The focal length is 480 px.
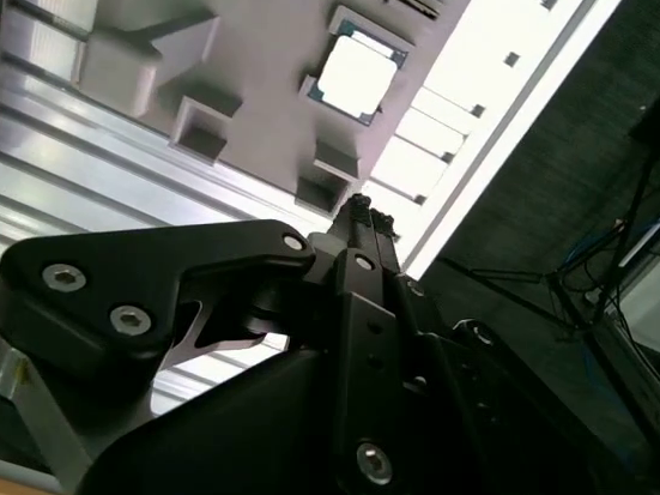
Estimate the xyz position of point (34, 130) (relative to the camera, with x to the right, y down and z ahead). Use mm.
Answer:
(-229, -91, 365)

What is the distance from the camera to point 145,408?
0.074m

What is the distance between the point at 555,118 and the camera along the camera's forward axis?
116.7 centimetres

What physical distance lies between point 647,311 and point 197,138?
4.466 ft

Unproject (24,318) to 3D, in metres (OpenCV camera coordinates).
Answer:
(-0.045, 0.010, 0.069)

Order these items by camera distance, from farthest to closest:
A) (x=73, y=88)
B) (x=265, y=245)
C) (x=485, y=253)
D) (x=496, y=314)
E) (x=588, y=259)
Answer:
(x=496, y=314), (x=485, y=253), (x=588, y=259), (x=73, y=88), (x=265, y=245)

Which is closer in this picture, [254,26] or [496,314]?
[254,26]

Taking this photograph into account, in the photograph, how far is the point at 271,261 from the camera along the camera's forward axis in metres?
0.103

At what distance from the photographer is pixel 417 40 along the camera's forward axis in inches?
12.51

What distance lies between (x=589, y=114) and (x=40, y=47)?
1.188 m

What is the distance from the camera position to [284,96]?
0.341 m

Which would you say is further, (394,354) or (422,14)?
(422,14)

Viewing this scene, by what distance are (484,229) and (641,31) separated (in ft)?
1.867

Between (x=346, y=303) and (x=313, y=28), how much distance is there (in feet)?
0.891

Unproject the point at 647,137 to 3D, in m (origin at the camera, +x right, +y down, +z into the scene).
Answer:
(0.768, -0.267, 1.152)

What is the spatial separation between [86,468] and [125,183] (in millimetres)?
361

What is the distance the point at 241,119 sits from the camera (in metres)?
0.350

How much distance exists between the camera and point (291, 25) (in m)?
0.317

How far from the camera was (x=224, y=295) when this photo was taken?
0.330 feet

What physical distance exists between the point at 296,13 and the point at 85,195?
226mm

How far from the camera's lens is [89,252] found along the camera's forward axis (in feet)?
0.264

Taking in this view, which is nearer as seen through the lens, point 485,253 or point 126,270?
point 126,270

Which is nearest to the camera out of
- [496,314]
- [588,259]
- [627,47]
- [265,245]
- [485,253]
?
[265,245]
